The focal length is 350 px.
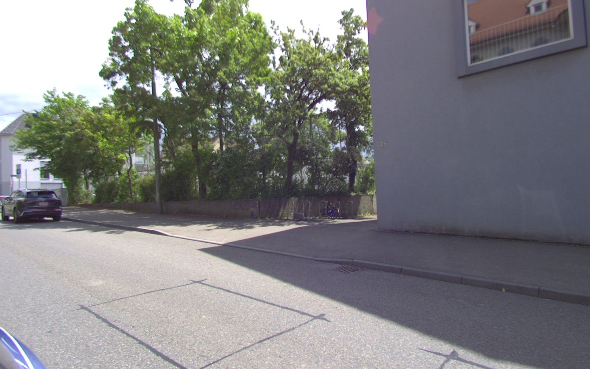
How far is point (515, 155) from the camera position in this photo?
26.8ft

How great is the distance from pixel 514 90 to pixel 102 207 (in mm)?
26589

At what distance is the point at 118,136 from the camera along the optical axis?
992 inches

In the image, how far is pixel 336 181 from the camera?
18396 mm

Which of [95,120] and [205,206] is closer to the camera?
[205,206]

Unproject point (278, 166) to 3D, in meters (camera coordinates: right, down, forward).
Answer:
(-0.78, -0.81, 16.13)

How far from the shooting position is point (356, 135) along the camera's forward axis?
1942 centimetres

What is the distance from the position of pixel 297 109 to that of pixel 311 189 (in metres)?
3.87

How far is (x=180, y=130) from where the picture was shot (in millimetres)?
15395

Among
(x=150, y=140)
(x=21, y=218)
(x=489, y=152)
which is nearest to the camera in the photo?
(x=489, y=152)

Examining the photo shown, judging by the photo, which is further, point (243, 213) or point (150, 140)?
point (150, 140)

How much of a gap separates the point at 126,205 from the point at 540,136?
22.8 metres

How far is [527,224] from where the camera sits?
803 cm

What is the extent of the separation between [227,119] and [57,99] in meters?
23.6

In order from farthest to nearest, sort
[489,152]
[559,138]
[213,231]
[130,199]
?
[130,199]
[213,231]
[489,152]
[559,138]

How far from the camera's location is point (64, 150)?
29379mm

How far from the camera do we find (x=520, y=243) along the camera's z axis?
7.40 metres

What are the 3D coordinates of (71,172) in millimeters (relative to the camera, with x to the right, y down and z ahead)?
(-19147, -976, 30428)

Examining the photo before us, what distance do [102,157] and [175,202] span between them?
12509 millimetres

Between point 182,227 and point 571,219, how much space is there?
443 inches

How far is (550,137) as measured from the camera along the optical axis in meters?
7.73

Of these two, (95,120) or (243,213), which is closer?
(243,213)

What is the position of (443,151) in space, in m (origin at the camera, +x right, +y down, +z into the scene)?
(3.98, -0.86, 9.31)
